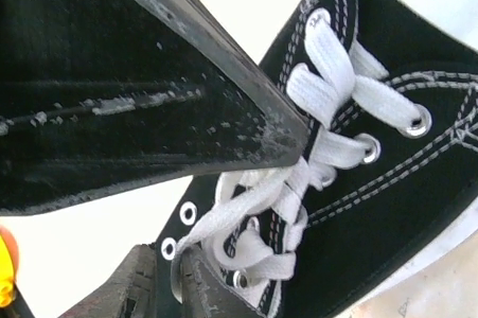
**Question:** From where this photo was taken, how far away is the shoe?
**Answer:** 12.2 centimeters.

**Question:** State the lateral offset of the shoe with respect to the gripper tips.
**Answer:** 7.6 centimeters to the right.

